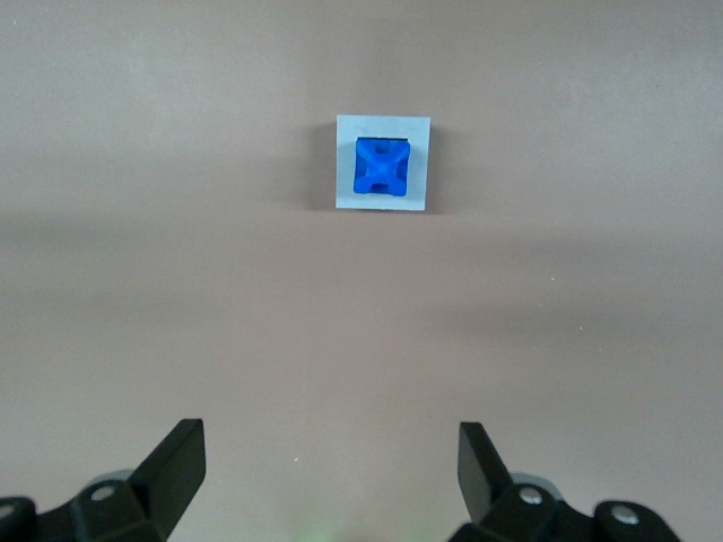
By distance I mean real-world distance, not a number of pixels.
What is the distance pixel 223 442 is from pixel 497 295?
43.4cm

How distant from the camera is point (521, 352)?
57.0 centimetres

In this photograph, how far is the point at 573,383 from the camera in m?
0.581

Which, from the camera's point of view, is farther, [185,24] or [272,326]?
[272,326]

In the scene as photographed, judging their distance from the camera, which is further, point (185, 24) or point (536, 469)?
point (536, 469)

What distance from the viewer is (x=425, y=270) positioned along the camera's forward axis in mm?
543

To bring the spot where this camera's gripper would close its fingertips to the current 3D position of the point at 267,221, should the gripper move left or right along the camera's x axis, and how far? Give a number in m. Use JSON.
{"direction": "left", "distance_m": 0.111}

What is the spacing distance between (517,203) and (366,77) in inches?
8.97

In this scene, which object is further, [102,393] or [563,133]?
[102,393]

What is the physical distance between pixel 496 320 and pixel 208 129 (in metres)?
0.421

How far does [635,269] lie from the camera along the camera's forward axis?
0.535m

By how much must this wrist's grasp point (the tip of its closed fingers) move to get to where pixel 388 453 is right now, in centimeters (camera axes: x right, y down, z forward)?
(4.0, 20.6, 46.4)

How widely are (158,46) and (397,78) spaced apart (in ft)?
0.876

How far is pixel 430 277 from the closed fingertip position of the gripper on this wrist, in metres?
0.403

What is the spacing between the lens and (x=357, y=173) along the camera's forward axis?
16.90 inches

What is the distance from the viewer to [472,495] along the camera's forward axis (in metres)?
0.129

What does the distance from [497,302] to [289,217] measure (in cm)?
28.0

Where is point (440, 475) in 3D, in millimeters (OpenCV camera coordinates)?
(106, 296, 627)

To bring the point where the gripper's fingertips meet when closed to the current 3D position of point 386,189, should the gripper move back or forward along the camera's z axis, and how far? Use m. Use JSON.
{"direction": "forward", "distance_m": 0.276}

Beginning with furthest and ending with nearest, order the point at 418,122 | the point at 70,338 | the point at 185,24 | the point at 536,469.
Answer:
the point at 536,469, the point at 70,338, the point at 185,24, the point at 418,122

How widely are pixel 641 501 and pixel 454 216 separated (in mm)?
513

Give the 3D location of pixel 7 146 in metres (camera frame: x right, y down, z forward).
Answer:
(-0.427, -0.149, 0.513)

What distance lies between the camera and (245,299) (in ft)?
1.836

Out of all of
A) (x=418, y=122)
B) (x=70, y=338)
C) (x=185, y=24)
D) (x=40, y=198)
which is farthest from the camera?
(x=70, y=338)

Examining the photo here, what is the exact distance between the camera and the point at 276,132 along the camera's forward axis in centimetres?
50.1

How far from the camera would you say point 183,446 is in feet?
0.403

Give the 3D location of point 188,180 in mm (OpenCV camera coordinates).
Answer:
(-214, -110, 519)
